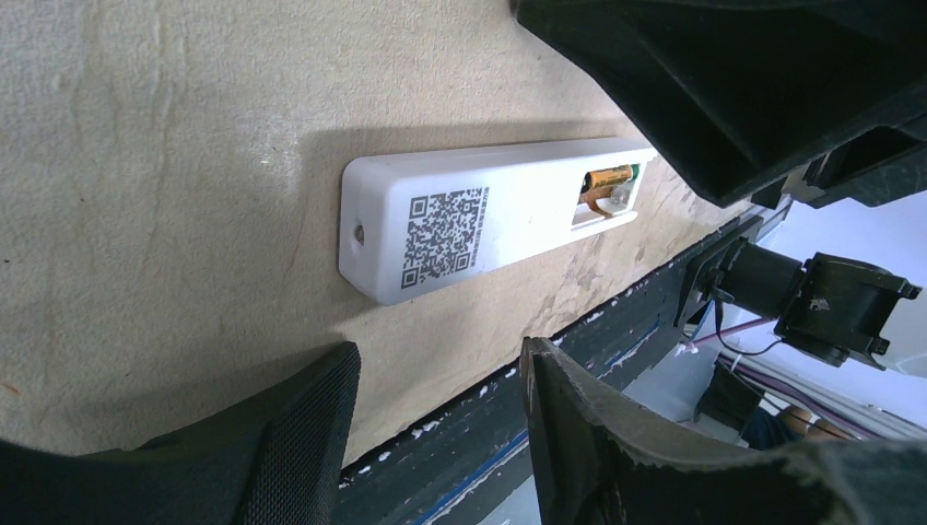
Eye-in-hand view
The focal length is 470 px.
Are the jaws nearer the remote control at (459, 224) or the gold battery at (608, 178)? Reply in plain English.

My pick is the remote control.

